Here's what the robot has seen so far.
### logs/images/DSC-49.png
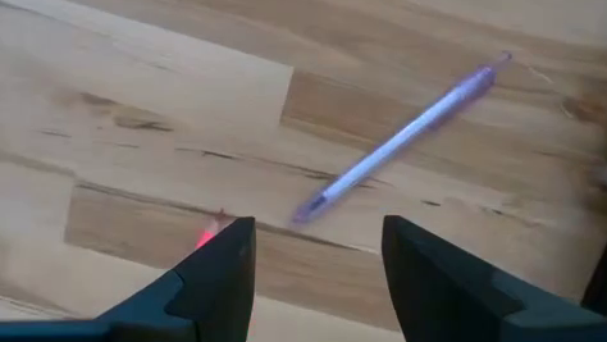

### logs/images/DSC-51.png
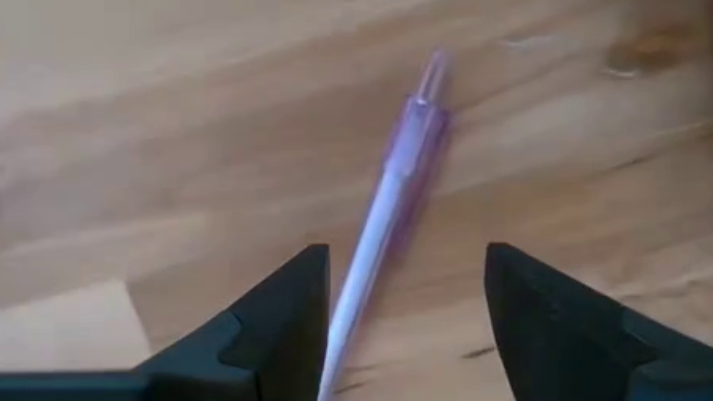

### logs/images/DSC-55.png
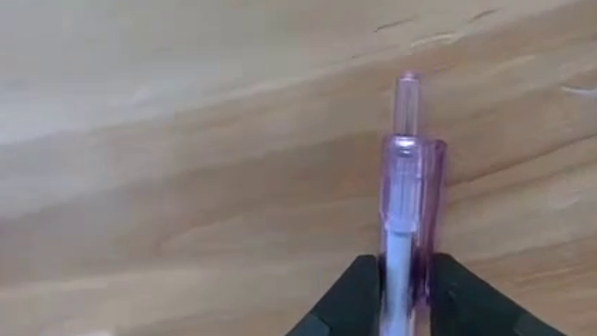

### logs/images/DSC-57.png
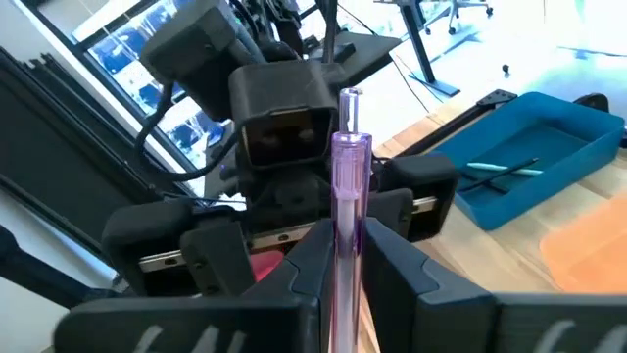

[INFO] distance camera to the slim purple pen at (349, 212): 10.1 centimeters
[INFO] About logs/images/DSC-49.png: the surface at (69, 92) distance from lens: 21.8 centimeters
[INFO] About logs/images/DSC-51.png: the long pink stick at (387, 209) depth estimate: 14.4 centimeters
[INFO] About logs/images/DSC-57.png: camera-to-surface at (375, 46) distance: 102.7 centimeters
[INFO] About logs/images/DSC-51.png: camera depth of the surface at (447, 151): 13.9 centimeters
